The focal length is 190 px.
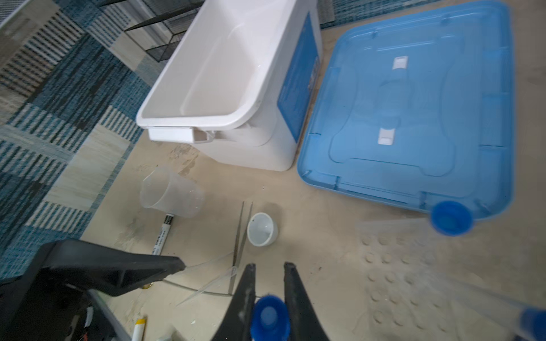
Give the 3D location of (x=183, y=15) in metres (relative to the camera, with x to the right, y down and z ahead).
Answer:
(-0.275, -0.454, 0.611)

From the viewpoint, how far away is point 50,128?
0.547m

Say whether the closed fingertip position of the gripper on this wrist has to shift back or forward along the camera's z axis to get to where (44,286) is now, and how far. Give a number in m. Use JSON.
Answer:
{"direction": "forward", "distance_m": 0.028}

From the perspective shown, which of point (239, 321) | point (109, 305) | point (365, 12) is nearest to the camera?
point (239, 321)

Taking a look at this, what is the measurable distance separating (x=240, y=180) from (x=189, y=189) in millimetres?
99

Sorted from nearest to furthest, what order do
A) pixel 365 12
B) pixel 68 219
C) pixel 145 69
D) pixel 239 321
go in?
pixel 239 321 → pixel 365 12 → pixel 68 219 → pixel 145 69

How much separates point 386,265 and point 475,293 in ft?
0.250

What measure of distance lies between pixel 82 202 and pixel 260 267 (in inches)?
26.84

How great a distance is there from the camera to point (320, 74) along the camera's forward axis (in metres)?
0.410

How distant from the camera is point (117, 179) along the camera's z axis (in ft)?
2.017

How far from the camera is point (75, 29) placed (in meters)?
0.562

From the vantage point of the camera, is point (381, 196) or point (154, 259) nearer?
point (154, 259)

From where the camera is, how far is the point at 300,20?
0.291m

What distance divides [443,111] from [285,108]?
220 mm

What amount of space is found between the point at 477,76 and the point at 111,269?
1.504 ft

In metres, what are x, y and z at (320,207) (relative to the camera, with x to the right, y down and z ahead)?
(0.078, 0.056, 0.295)

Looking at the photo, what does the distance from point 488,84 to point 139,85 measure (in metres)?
0.920

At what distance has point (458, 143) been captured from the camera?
24.4 centimetres

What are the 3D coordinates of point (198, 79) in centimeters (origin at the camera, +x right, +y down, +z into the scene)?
(-14.2, -16.5, 38.5)

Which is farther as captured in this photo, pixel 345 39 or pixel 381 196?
pixel 345 39

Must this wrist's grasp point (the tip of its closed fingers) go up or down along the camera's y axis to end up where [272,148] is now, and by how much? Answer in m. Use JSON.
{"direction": "up", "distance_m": 0.076}

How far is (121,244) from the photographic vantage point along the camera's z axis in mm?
472

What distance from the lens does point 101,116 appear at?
0.636m

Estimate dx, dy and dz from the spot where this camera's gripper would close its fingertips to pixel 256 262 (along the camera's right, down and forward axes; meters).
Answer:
(-0.020, 0.089, 0.209)

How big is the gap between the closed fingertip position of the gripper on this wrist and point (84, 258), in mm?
130

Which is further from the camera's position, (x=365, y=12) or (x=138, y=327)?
(x=365, y=12)

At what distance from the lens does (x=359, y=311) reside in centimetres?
22.5
